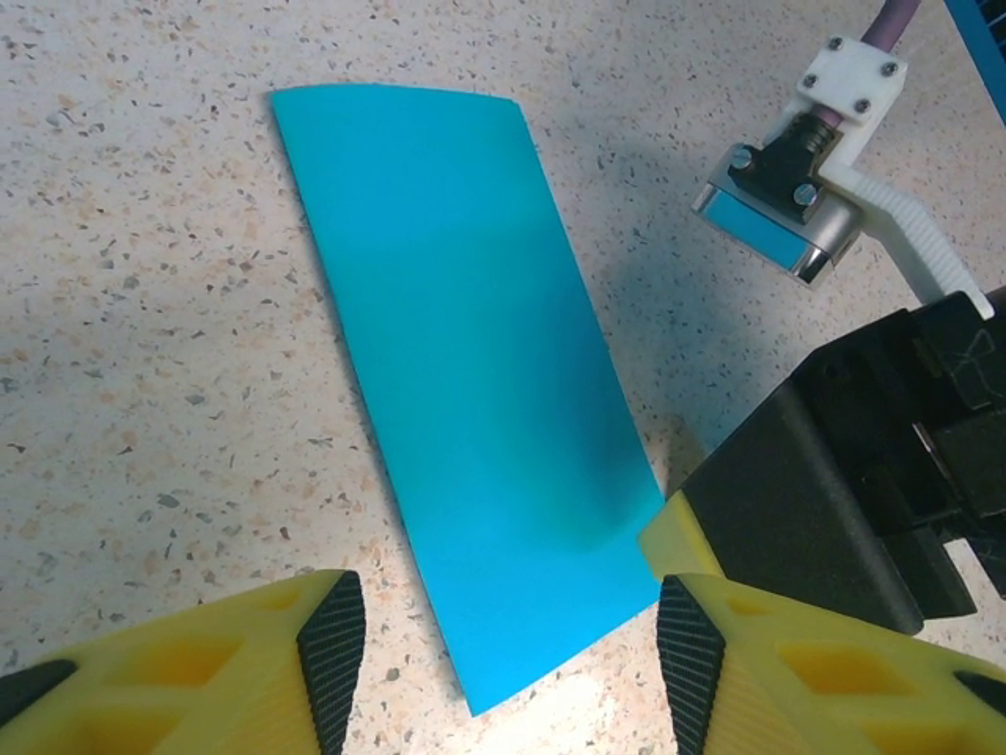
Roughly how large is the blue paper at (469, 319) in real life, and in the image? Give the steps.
Actual size ≈ 19.7 cm
Endpoints: (392, 87), (579, 650)
Size in pixels = √((579 − 392)² + (650 − 87)²) = 593 px
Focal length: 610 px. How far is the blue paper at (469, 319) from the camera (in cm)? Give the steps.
Distance from the camera = focal length × actual size ÷ size in pixels = 610 × 19.7 ÷ 593 = 20.3 cm
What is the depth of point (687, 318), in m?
0.249
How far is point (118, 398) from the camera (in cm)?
15.2
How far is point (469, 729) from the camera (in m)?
0.171
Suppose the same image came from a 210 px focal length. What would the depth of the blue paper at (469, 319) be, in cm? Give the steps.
Distance from the camera = focal length × actual size ÷ size in pixels = 210 × 19.7 ÷ 593 = 7.0 cm
